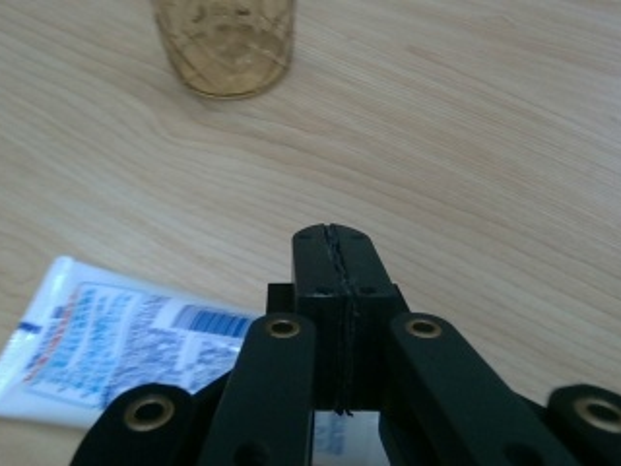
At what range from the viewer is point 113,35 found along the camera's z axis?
26.1cm

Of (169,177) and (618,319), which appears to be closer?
(618,319)

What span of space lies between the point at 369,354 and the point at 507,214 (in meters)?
0.14

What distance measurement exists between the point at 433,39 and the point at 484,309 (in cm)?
17.8

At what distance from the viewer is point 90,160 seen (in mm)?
205

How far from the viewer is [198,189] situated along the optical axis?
0.648 ft

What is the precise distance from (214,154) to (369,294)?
151mm

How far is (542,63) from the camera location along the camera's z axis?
0.26 metres

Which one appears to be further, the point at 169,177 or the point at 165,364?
the point at 169,177

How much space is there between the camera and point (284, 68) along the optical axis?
9.31 inches

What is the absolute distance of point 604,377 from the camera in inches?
6.21

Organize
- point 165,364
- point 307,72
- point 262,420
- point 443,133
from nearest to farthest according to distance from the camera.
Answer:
point 262,420
point 165,364
point 443,133
point 307,72

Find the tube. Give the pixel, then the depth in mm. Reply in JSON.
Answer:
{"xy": [113, 358], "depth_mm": 152}

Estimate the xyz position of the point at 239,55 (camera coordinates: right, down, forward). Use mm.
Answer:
(-36, -90, 213)

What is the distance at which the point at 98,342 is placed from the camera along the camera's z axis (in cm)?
15.6

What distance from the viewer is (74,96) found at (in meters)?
0.23

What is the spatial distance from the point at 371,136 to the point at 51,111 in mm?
173

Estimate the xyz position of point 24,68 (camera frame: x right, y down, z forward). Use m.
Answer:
(-0.171, -0.098, 0.242)
